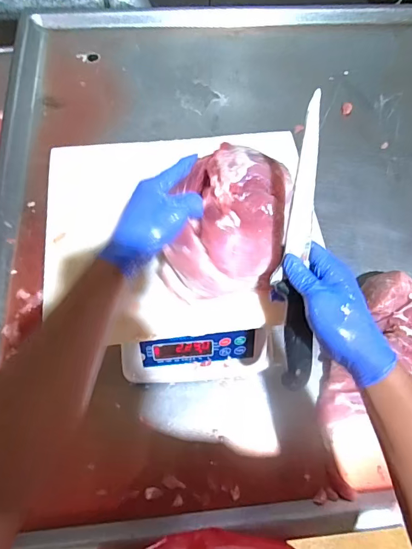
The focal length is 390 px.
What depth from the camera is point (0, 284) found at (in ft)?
2.193

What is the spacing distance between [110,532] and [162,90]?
0.845 m

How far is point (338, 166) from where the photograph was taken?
82.3cm

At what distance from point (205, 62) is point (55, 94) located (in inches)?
14.06

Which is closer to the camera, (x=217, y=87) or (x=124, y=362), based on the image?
(x=124, y=362)

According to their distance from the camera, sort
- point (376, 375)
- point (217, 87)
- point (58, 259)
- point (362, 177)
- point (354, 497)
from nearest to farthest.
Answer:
point (376, 375), point (58, 259), point (354, 497), point (362, 177), point (217, 87)

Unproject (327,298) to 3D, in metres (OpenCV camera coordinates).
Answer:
(0.114, 0.022, 0.362)

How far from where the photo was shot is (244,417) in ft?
1.985

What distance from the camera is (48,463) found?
312mm

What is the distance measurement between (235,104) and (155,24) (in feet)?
1.127

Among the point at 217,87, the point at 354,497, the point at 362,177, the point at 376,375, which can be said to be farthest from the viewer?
the point at 217,87

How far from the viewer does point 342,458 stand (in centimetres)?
58.1

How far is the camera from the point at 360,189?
0.791 m

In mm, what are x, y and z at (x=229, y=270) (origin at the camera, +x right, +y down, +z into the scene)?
(26, -4, 419)

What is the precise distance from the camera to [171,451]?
0.581 meters

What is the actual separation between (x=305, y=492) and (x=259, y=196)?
0.436 meters

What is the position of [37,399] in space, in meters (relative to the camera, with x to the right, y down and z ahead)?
(-0.135, 0.100, 0.311)

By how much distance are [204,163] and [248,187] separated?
62 millimetres

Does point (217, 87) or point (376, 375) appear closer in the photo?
point (376, 375)

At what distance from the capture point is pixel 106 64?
0.921 m

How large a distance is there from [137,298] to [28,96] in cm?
63.9

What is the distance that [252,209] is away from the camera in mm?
423
